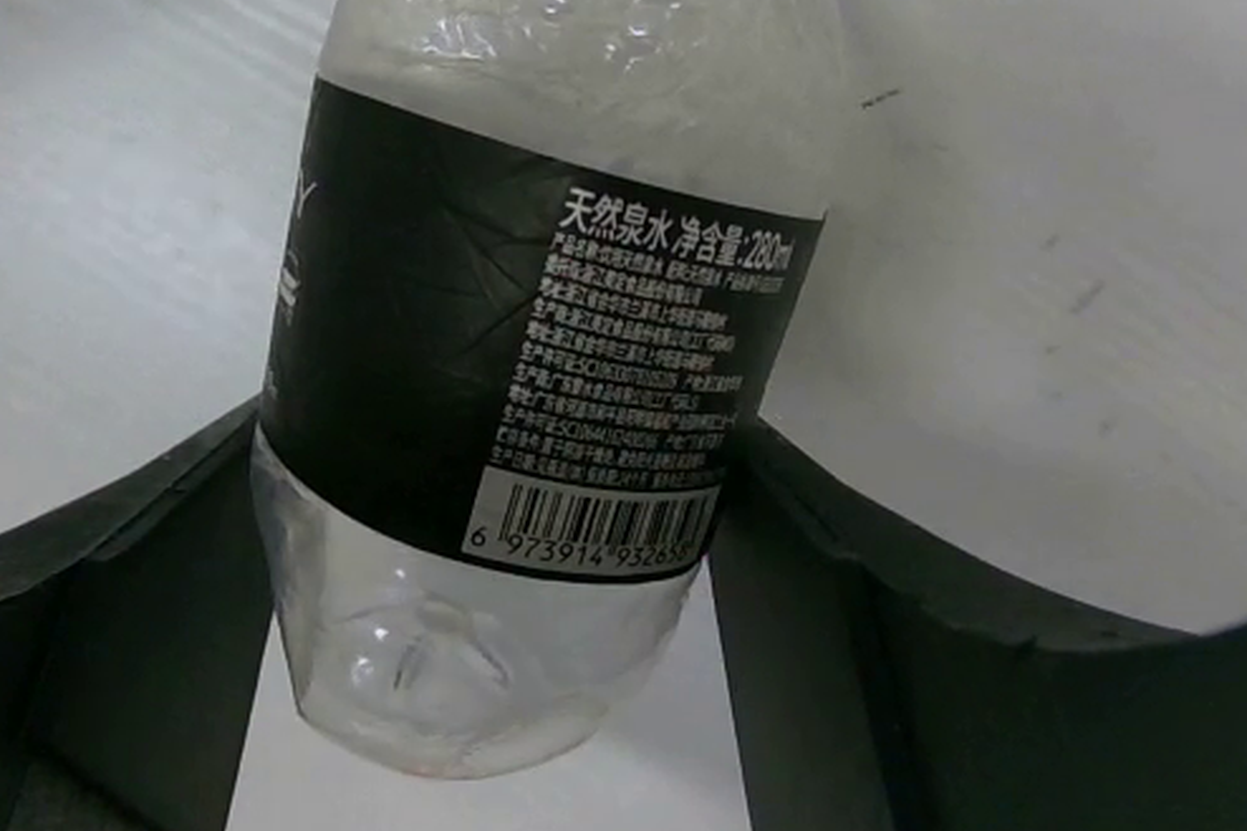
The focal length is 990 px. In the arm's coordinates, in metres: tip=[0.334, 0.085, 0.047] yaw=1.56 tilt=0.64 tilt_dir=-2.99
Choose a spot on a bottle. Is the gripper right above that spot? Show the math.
Bottle: at (576, 107)
Where the gripper would land: (496, 418)
Error right in the image: about 0.015 m
Error up in the image: about 0.048 m
Image right, in the arm's axes = (cos(yaw), sin(yaw)) = (cos(1.56), sin(1.56)) = (0.011, 1.000)
Image up, in the arm's axes = (-sin(yaw), cos(yaw)) = (-1.000, 0.011)
Move = error right * image right + error up * image up = 0.015 * (0.011, 1.000) + 0.048 * (-1.000, 0.011) = (-0.048, 0.016) m
New position = tip + move = (0.334, 0.085) + (-0.048, 0.016) = (0.286, 0.101) m
Distance to move = sqrt((-0.048)^2 + 0.016^2) = 0.051 m
Lined up (within 0.02 m)? 0.051 >= 0.02, so no
